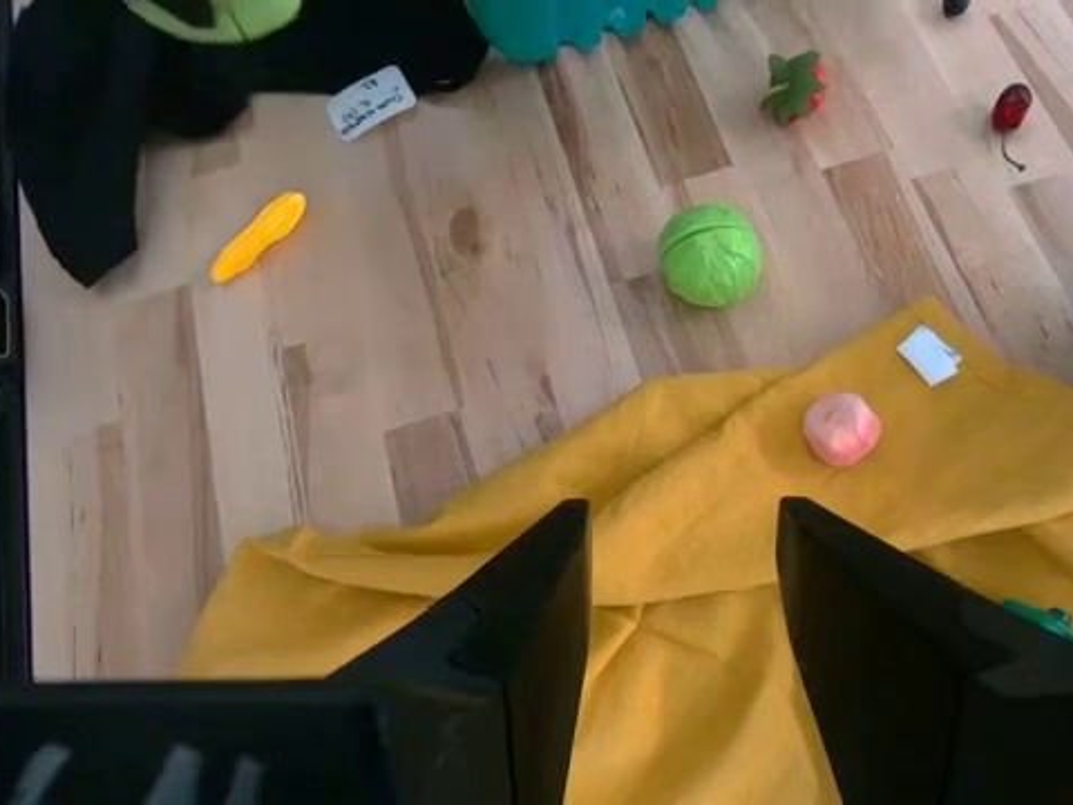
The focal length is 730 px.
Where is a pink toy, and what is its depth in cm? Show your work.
Position in the image: (841, 421)
Endpoints: (815, 453), (866, 403)
Apparent size = sqrt((866 - 815)**2 + (453 - 403)**2) = 71 px
Real size ~ 3.1 cm
Depth = focal length * real size / apparent size = 730 * 3.1 / 71 = 31.9 cm
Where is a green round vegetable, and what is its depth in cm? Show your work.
Position in the image: (711, 260)
Endpoints: (698, 206), (722, 304)
Apparent size = sqrt((722 - 698)**2 + (304 - 206)**2) = 101 px
Real size ~ 4.8 cm
Depth = focal length * real size / apparent size = 730 * 4.8 / 101 = 34.7 cm
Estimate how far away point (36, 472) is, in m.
0.368
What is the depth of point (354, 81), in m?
0.436
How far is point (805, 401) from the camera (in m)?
0.342
